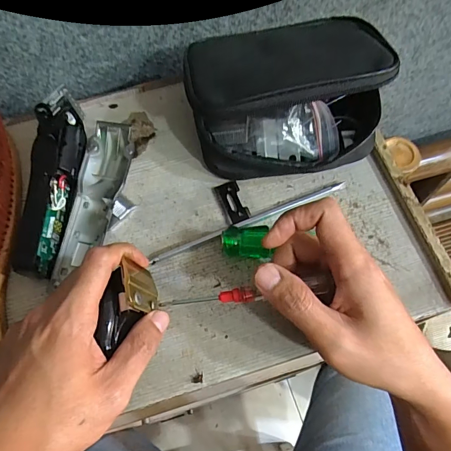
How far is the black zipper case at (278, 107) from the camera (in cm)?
32.4
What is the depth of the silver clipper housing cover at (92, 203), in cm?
33.8
